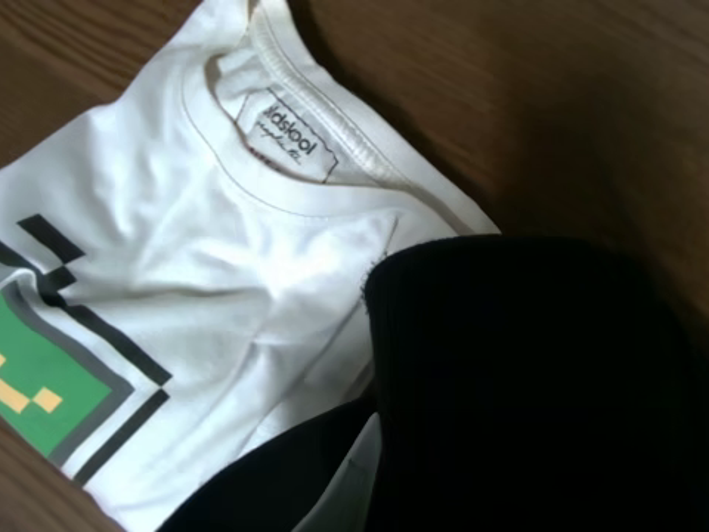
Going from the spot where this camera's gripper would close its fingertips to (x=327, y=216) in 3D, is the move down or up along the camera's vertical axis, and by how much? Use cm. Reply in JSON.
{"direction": "up", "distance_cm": 5.5}

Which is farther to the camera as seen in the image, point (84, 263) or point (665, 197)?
point (665, 197)

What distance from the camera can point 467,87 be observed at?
253mm

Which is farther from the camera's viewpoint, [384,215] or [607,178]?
[607,178]

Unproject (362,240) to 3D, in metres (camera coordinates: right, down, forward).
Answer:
(0.004, -0.011, 0.207)

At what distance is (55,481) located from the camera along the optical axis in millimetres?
240

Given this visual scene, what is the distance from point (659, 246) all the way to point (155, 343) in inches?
9.31

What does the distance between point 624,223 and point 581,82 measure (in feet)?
0.265

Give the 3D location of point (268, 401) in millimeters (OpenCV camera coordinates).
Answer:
(-36, 56, 205)

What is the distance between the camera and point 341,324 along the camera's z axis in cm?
22.2

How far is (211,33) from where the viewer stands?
24.2cm

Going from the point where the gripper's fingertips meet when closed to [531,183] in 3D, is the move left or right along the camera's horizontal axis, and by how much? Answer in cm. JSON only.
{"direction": "right", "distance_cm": 8.2}

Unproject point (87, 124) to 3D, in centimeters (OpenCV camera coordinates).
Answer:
(-11.9, -6.3, 22.7)

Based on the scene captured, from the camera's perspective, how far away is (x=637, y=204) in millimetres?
230

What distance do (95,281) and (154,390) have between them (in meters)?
0.052

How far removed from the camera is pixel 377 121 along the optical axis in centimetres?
21.2

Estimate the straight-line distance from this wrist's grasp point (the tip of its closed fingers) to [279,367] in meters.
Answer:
0.122

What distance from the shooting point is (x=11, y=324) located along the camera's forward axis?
0.199 meters

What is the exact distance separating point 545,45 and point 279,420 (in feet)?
0.770

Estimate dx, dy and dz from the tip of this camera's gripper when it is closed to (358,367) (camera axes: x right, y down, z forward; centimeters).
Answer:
(-0.7, 1.3, 13.0)

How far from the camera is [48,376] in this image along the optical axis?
199 mm

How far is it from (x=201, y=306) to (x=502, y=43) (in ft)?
0.678

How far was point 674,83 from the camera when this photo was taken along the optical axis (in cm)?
23.9

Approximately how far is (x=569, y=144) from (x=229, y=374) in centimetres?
19.9

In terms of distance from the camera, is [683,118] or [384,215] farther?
[683,118]
